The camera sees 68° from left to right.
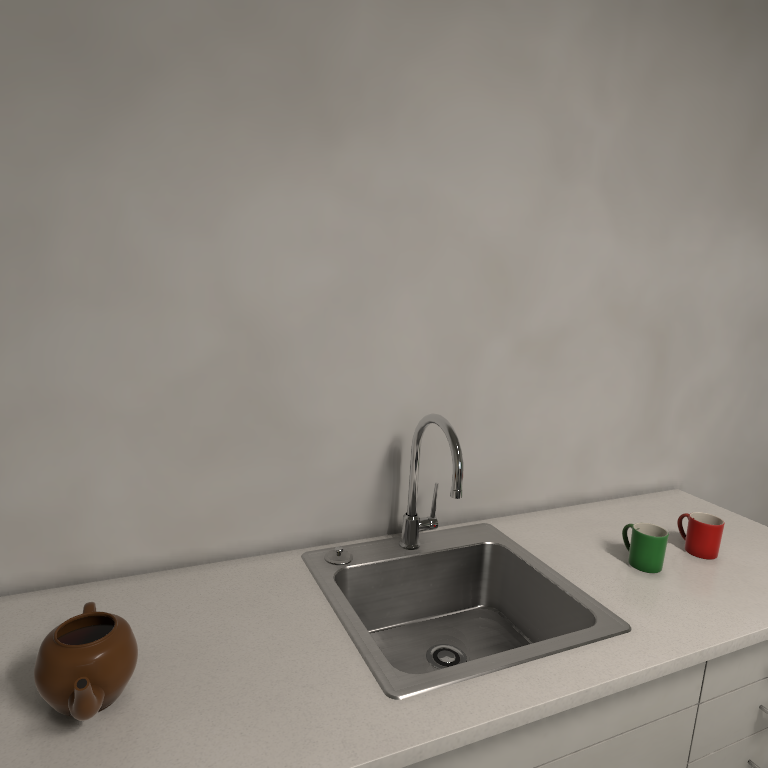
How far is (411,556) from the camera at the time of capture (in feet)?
4.513

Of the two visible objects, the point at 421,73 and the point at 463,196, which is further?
the point at 463,196

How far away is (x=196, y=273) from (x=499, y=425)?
870 millimetres

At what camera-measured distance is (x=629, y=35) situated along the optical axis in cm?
148.0

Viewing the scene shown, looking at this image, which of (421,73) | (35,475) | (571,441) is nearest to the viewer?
(35,475)

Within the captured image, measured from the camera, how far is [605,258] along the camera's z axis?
1.597 meters

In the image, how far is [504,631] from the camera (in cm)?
138.4

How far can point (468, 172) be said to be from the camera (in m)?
1.367

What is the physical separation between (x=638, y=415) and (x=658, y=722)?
895mm

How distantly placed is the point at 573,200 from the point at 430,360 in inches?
22.82

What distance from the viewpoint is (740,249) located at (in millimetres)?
1820

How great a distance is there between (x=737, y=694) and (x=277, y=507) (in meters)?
1.091

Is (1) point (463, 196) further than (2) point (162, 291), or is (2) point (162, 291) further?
(1) point (463, 196)

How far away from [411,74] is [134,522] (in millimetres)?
1139

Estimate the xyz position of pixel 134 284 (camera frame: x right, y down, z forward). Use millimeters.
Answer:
(-487, -194, 1116)

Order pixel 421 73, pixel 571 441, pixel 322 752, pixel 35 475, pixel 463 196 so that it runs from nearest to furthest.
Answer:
pixel 322 752 → pixel 35 475 → pixel 421 73 → pixel 463 196 → pixel 571 441

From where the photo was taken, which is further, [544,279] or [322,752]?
[544,279]

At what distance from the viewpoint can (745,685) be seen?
4.120ft

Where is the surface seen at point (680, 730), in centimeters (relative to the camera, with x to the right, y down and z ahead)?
(61.1, 71.4, 117.9)

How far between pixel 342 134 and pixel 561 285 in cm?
70.9

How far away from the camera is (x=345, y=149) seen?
1.234 meters

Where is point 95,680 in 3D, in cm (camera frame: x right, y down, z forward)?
(-41.3, 42.5, 82.0)

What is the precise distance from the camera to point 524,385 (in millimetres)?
1568
